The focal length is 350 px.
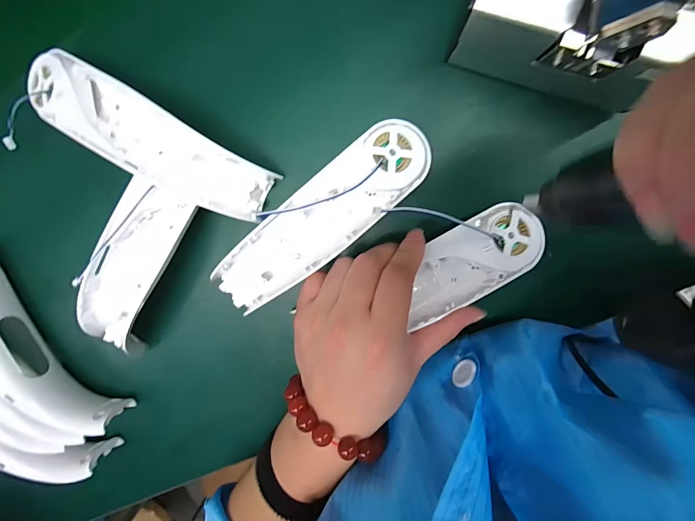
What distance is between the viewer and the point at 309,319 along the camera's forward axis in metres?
0.233

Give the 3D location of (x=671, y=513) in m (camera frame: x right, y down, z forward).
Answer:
(0.121, 0.095, 0.130)

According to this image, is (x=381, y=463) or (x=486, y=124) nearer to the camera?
(x=381, y=463)

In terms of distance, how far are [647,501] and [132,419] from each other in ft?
1.328

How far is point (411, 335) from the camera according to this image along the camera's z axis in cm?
23.7

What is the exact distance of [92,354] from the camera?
33.7 centimetres

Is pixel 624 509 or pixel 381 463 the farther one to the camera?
pixel 381 463

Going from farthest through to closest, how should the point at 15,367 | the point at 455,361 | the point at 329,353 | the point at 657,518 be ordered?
the point at 15,367, the point at 455,361, the point at 329,353, the point at 657,518

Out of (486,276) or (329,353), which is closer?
(329,353)

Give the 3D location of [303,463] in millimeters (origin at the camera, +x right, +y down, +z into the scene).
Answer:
(-31, 144, 247)

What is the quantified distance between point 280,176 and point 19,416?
0.310m

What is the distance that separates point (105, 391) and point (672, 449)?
42.6 cm

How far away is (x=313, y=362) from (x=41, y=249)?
11.58 inches

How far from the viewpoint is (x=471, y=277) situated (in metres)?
0.261

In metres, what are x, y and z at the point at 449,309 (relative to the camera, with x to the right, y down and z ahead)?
(0.071, 0.034, 0.242)

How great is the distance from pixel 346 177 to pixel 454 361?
0.152m

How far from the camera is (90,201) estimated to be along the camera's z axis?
0.347 meters

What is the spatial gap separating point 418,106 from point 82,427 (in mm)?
411

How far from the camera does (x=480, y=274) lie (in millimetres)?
261

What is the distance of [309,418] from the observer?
0.758ft

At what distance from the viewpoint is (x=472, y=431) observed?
0.188 m

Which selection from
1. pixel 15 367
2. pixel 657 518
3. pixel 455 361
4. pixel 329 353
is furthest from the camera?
pixel 15 367

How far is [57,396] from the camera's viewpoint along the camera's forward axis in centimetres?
31.8
